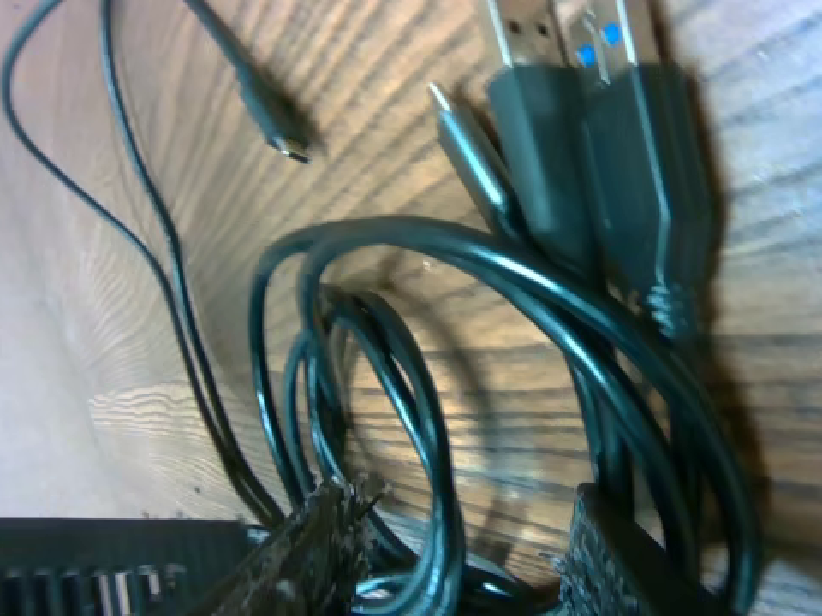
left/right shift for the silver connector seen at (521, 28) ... right: 0.8 centimeters
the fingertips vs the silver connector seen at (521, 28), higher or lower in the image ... lower
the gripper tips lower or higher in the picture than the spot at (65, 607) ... higher
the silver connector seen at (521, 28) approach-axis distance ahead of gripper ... 2.7 centimeters
